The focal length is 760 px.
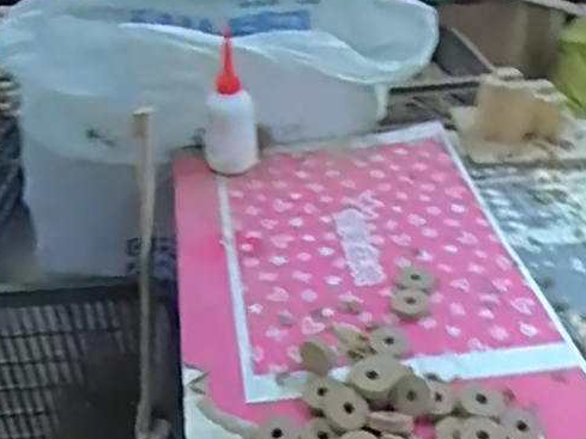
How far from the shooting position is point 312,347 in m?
0.686

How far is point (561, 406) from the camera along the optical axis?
2.061 feet

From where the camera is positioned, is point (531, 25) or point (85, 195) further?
point (531, 25)

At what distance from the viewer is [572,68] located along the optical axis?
2144 millimetres

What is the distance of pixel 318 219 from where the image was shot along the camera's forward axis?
0.842 m

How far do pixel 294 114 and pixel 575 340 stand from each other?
426 millimetres

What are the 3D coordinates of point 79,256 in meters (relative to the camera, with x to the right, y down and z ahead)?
(-0.319, 0.056, 1.123)

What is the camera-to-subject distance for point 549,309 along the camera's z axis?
2.376 feet

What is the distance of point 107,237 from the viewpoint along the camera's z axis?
1079 millimetres

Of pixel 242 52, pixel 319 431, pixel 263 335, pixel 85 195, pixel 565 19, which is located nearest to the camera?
pixel 319 431

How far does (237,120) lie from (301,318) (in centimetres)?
26.1

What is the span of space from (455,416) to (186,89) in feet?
1.646

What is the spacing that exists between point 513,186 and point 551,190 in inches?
1.67

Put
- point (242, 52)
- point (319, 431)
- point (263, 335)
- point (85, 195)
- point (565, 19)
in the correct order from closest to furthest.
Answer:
1. point (319, 431)
2. point (263, 335)
3. point (242, 52)
4. point (85, 195)
5. point (565, 19)

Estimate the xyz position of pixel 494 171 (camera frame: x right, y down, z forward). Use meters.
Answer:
(0.239, -0.057, 0.906)

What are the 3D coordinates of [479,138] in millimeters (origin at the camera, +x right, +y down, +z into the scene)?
(229, -100, 932)

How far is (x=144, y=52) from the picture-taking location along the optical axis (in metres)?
0.948

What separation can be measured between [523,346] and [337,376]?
0.175 metres

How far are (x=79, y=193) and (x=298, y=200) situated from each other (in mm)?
350

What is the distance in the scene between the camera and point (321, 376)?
0.653m

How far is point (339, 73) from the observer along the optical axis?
91.9 cm

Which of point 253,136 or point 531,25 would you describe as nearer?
point 253,136

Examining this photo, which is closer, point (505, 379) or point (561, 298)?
point (505, 379)
